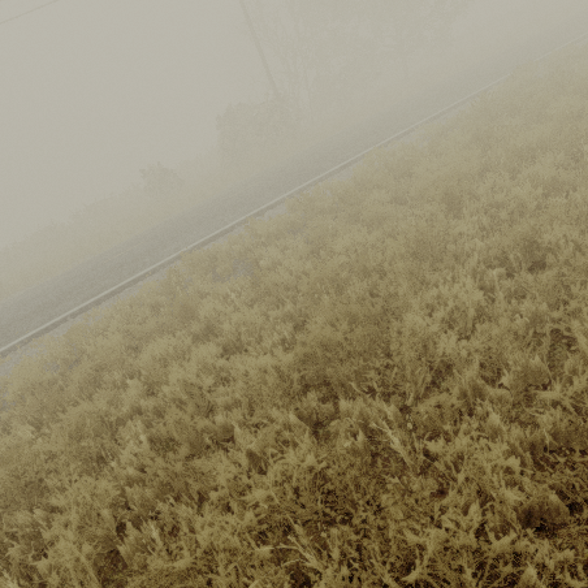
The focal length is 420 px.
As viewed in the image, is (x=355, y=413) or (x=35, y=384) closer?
(x=355, y=413)

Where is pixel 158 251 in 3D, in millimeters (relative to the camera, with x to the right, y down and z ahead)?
(-3966, -1194, 11948)

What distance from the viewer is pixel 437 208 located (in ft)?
21.6

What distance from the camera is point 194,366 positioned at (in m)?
4.75

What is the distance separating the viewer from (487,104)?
443 inches

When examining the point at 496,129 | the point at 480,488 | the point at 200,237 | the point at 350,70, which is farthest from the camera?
the point at 350,70

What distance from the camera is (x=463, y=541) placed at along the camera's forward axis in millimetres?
1940

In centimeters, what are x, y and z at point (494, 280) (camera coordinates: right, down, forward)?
(208, -12, 451)

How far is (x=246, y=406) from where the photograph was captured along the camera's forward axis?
415cm

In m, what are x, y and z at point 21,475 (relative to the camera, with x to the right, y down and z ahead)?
(-2.92, 1.95, 4.16)

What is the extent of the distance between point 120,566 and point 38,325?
27.2 feet

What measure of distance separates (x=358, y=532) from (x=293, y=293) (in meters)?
3.93

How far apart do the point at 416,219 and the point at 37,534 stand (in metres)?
6.70

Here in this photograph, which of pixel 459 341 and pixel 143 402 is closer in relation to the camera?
pixel 459 341

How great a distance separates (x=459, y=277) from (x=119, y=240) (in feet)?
57.2

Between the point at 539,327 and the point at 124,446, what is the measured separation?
4.28 metres

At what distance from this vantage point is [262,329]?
17.9ft

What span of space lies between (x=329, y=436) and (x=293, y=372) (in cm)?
86

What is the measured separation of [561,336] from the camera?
3833 mm

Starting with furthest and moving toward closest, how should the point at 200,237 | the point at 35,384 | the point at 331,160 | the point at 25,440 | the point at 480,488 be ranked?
1. the point at 331,160
2. the point at 200,237
3. the point at 35,384
4. the point at 25,440
5. the point at 480,488

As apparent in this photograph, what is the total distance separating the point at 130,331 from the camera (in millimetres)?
6734

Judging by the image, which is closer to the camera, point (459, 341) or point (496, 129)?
point (459, 341)

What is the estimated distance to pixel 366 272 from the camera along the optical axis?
18.8ft
